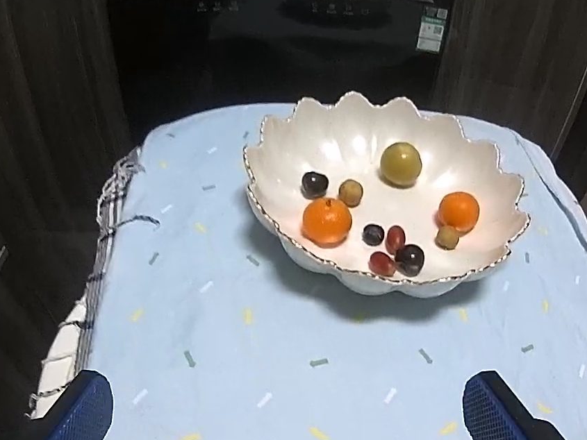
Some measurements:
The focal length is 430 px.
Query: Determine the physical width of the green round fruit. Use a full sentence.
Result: To fit around the green round fruit, the fingers should spread 4.7 centimeters.
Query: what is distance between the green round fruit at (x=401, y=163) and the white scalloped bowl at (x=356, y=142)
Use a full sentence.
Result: The direct distance between the green round fruit and the white scalloped bowl works out to 7.1 centimeters.
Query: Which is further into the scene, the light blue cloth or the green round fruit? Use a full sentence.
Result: Of the light blue cloth and the green round fruit, the one with the larger depth is the green round fruit.
